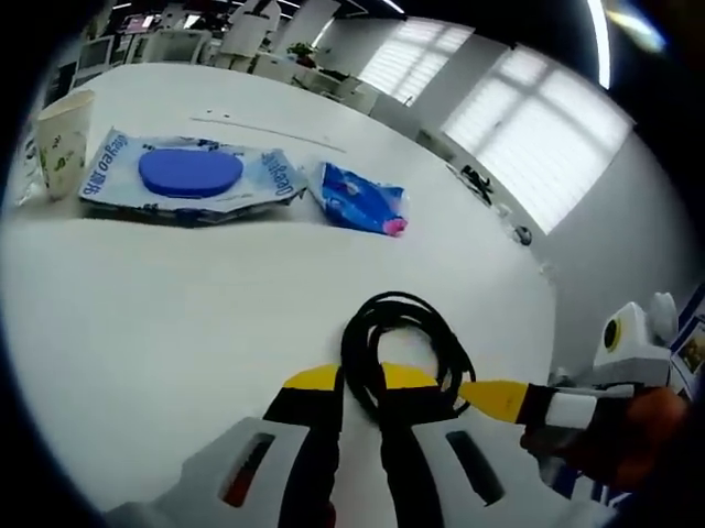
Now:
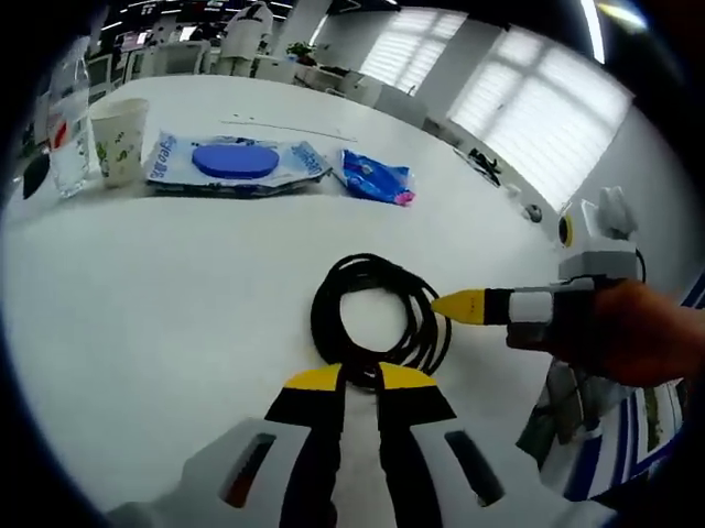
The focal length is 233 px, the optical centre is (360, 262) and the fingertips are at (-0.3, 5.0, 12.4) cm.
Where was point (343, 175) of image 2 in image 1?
[320, 196]
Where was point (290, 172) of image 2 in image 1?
[252, 190]
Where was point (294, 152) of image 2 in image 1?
[264, 161]
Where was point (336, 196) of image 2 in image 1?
[309, 223]
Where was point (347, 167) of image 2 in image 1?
[328, 186]
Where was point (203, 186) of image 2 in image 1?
[138, 208]
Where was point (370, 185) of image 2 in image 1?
[355, 209]
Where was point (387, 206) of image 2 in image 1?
[372, 236]
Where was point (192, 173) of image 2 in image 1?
[133, 187]
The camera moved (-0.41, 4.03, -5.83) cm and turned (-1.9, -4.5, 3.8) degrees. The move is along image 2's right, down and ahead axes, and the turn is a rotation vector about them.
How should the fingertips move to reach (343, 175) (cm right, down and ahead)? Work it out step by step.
Match in image 1: (320, 196)
Lens distortion: too large to triangulate
Estimated depth ~ 28.3 cm
Right of the camera ~ -2.2 cm
Down from the camera ~ -11.1 cm
From the fingertips = (right, down, depth) - fingertips = (-2.2, -11.1, 28.3) - (-0.3, 5.0, 12.4) = (-1.9, -16.1, 15.9) cm
Between the fingers? no
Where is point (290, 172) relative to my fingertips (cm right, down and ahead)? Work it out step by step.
Match in image 1: (252, 190)
Lens distortion: too large to triangulate
Estimated depth ~ 24.8 cm
Right of the camera ~ -8.1 cm
Down from the camera ~ -10.5 cm
From the fingertips = (right, down, depth) - fingertips = (-8.1, -10.5, 24.8) - (-0.3, 5.0, 12.4) = (-7.8, -15.5, 12.4) cm
Between the fingers? no
